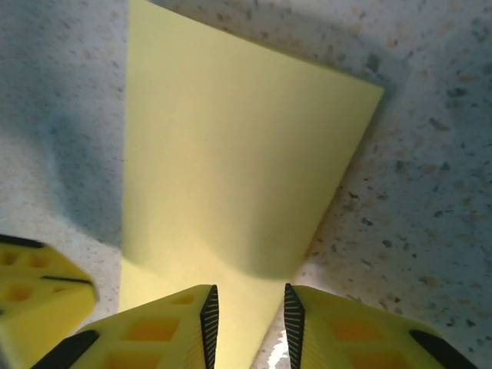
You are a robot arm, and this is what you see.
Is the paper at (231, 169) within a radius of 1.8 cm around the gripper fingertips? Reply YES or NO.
NO
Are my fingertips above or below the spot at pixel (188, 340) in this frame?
above
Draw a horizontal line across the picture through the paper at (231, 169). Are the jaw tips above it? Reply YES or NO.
NO
